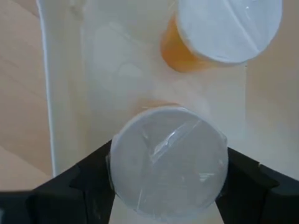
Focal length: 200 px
The breadth of the orange bottle at (165, 158) is about 0.045 m.
In camera coordinates, the orange bottle at (165, 158) has a depth of 0.075 m.
